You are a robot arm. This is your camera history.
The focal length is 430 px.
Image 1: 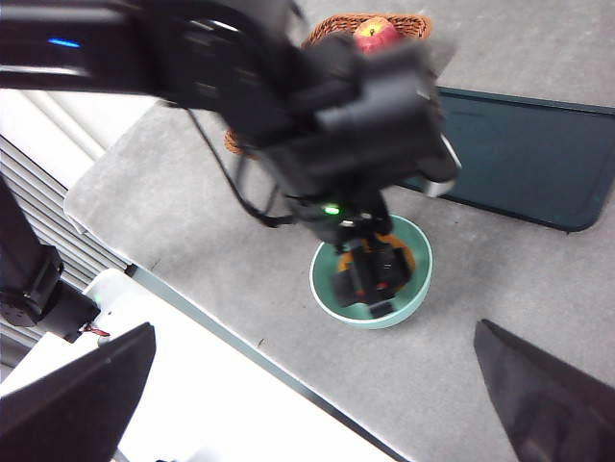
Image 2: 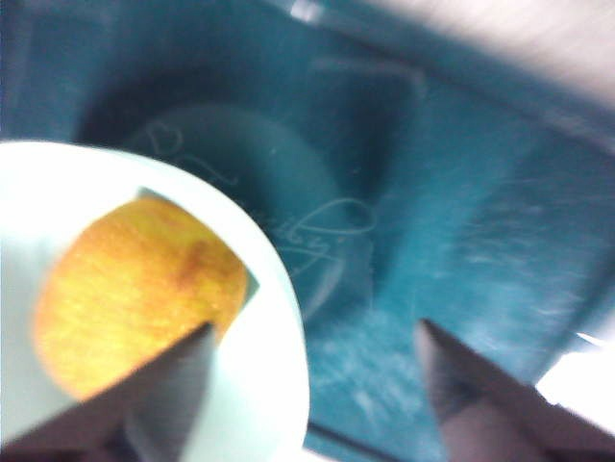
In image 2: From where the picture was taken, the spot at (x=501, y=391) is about 8 cm away.
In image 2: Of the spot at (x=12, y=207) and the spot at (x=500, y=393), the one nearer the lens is the spot at (x=500, y=393).
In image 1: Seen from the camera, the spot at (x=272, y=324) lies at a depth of 48 cm.
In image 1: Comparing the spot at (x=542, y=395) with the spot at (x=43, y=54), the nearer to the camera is the spot at (x=542, y=395).
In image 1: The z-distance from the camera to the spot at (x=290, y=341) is 46 cm.
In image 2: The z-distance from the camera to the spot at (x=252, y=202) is 15 cm.
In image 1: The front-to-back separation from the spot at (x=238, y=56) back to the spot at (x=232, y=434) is 22 cm.
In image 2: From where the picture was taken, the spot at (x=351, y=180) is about 15 cm away.
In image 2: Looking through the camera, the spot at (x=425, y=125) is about 14 cm away.
